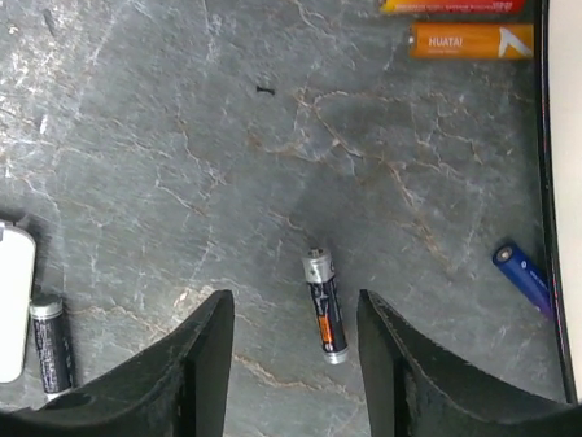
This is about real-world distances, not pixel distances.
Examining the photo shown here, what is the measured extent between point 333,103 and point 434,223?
0.182 feet

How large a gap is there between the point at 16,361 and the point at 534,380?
7.80 inches

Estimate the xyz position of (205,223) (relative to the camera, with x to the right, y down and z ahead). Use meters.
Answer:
(-0.028, 0.002, 0.170)

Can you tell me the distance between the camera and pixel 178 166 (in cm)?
16.3

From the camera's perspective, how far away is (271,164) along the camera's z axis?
0.166 metres

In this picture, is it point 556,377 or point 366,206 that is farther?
point 556,377

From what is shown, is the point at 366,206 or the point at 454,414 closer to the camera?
the point at 454,414

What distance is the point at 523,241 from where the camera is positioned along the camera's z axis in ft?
0.602

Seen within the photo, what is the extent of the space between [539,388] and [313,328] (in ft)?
0.332

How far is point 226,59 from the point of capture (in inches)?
6.11

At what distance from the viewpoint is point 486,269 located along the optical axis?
18.5 centimetres

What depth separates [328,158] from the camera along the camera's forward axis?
0.549ft

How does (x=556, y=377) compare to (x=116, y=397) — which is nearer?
(x=116, y=397)

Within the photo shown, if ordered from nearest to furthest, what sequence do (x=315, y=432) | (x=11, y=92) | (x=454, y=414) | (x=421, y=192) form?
(x=454, y=414)
(x=11, y=92)
(x=421, y=192)
(x=315, y=432)

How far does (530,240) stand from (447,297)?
3.7cm

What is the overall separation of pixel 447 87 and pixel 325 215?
58 millimetres

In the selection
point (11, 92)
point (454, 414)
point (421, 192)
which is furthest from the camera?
point (421, 192)

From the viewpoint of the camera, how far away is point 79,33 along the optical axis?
0.490 feet

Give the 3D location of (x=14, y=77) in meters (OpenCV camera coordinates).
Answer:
(-0.081, -0.042, 0.151)

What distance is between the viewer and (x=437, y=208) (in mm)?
176

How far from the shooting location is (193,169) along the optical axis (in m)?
0.164

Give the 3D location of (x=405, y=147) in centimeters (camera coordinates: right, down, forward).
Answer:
(3.8, -2.4, 16.9)

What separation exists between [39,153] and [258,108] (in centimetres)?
6.9
